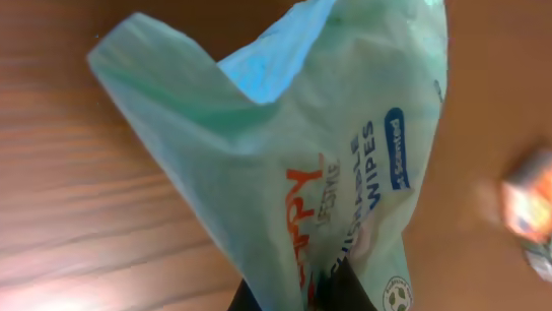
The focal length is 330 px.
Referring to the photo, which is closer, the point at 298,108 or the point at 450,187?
the point at 298,108

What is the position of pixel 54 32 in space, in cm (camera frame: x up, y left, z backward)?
(4.8, 8.6, -13.0)

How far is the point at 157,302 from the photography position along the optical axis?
16.3 centimetres

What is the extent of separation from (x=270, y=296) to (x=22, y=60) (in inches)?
5.13

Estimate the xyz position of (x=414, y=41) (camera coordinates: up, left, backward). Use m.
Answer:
(0.034, -0.041, -0.095)

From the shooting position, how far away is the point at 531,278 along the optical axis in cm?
33.7

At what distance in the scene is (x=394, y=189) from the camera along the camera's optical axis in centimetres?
9.4

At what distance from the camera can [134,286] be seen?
0.157 m

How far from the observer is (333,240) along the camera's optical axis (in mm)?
78

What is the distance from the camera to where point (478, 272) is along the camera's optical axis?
0.952 ft

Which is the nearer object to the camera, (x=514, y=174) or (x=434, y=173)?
(x=434, y=173)

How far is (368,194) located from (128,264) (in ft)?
0.400

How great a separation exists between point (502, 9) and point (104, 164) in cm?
30.3

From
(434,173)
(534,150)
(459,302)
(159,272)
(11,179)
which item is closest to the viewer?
(11,179)

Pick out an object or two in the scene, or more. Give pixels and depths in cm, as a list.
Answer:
- wipes pack (323, 146): 7.3 cm

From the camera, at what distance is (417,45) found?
0.095 metres

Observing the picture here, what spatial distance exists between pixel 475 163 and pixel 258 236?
0.264m

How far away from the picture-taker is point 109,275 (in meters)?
0.152
